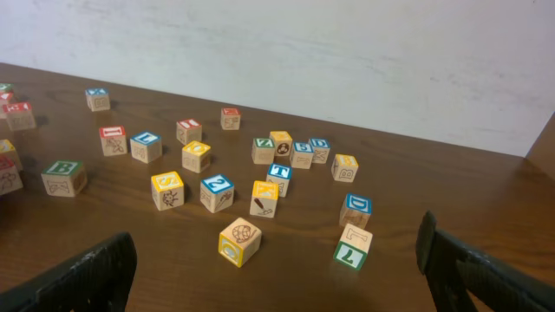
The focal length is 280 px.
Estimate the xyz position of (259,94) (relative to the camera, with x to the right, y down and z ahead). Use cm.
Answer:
(-3.2, -13.0, 60.4)

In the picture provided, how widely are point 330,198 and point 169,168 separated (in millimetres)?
229

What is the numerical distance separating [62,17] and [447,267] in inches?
28.54

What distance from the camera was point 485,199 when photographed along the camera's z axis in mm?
461

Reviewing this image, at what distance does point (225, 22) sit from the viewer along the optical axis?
535 millimetres

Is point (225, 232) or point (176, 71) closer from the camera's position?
point (225, 232)

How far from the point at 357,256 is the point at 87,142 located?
1.316 feet

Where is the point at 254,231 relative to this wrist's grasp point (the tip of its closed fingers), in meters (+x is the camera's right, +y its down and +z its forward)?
(-0.020, 0.042, 0.184)

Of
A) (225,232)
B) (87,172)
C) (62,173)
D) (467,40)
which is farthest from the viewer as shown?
(467,40)

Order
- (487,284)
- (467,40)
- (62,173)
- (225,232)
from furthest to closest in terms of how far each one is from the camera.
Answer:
(467,40)
(62,173)
(225,232)
(487,284)

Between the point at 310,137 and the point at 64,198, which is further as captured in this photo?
the point at 310,137

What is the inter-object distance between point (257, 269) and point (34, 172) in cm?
29.9

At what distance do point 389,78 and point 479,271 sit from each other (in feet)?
1.847

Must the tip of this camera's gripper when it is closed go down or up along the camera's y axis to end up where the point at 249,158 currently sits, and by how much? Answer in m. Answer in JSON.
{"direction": "up", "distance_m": 0.030}

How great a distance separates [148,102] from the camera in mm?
558

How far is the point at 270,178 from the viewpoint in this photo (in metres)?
0.367

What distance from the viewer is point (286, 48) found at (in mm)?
554

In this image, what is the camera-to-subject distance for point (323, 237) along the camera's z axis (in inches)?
13.03

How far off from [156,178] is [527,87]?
0.708 metres

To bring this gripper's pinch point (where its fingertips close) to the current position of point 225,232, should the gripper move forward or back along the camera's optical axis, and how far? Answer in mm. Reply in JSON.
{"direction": "forward", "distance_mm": 178}

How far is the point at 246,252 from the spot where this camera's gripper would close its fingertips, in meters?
0.190

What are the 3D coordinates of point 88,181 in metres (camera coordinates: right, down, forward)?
(-0.230, 0.033, 0.344)

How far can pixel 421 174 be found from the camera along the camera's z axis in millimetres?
497

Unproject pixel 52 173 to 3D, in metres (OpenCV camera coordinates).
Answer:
(-0.240, 0.021, 0.301)

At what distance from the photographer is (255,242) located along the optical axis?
277 mm

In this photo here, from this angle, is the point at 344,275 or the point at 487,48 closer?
the point at 344,275

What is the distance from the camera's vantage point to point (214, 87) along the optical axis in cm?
60.3
